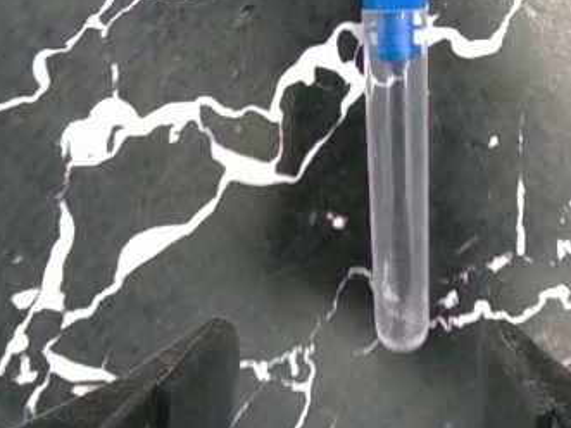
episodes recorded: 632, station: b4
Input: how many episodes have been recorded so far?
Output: 632 episodes
Input: What's nearer the camera in this picture, the point at (242,49) or the point at (23,366)?
Output: the point at (242,49)
Input: How far off is the point at (133,202) from whoever took this picture?
Output: approx. 18.3 cm
Input: How far from the camera would you say the blue-capped test tube at pixel (399,197) is?
Output: approx. 16.7 cm
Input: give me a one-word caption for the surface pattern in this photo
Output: marbled
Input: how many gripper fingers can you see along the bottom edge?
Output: there are two gripper fingers.
Input: Depth-wise, the point at (25,130) or the point at (420,69): which comes first?
Output: the point at (420,69)
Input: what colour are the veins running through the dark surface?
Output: the veins are white.
